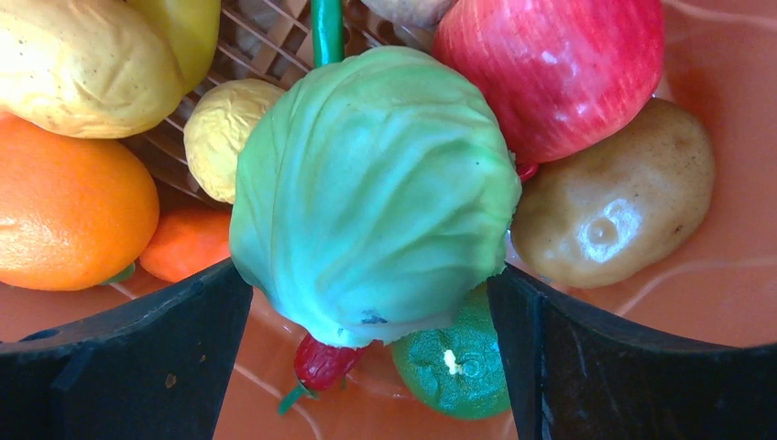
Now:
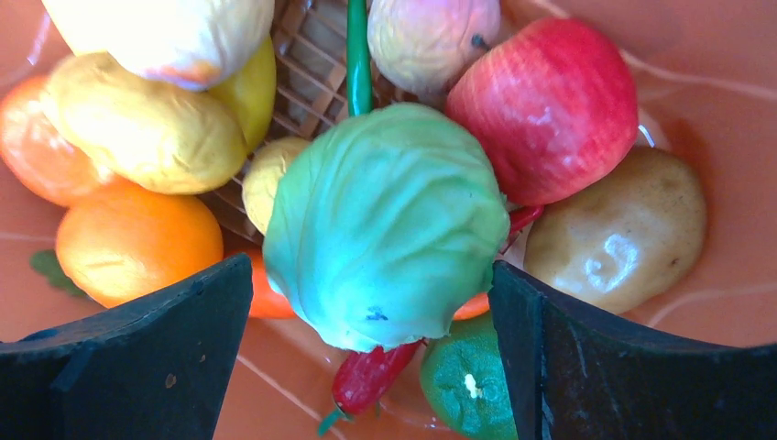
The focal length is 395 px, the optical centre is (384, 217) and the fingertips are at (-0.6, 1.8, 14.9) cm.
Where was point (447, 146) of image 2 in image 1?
[444, 101]
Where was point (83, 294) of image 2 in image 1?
out of view
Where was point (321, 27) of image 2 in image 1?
out of view
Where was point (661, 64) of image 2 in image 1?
[689, 1]
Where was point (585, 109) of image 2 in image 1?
[614, 45]
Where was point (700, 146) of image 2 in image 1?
[714, 99]
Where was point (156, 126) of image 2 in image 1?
[46, 40]
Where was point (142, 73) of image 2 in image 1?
out of view
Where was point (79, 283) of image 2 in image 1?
out of view
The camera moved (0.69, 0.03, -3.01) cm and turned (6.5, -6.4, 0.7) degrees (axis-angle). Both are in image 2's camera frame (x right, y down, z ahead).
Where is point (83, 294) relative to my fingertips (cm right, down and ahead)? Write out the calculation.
Match in image 1: out of view, so can't triangulate
Estimated depth ≈ 21.4 cm
Right of the camera ≈ -16.5 cm
Down from the camera ≈ 4.2 cm
Offset = (right, down, depth) - fingertips = (-16.5, 4.2, 21.4) - (-0.6, 1.8, 14.9) = (-15.9, 2.4, 6.5) cm
Between the fingers? no
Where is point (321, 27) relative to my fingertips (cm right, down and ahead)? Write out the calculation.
Match in image 1: out of view, so can't triangulate
Estimated depth ≈ 22.9 cm
Right of the camera ≈ -3.7 cm
Down from the camera ≈ -11.2 cm
Offset = (right, down, depth) - fingertips = (-3.7, -11.2, 22.9) - (-0.6, 1.8, 14.9) = (-3.1, -13.0, 8.0) cm
Between the fingers? no
